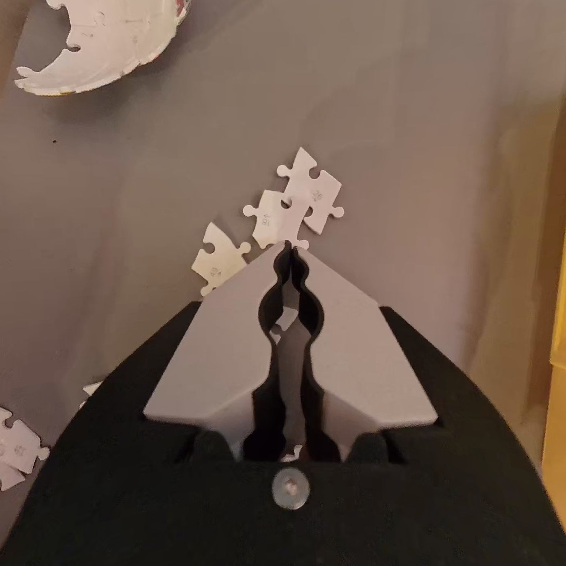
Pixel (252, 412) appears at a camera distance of 7.1 cm.
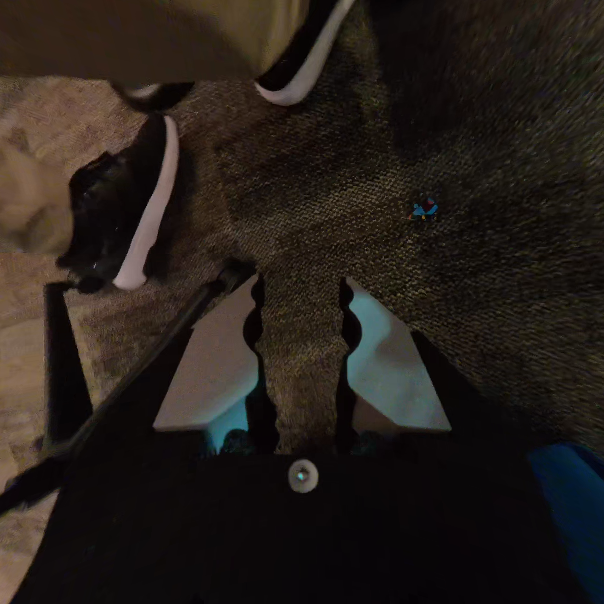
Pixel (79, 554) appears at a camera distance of 4.2 cm.
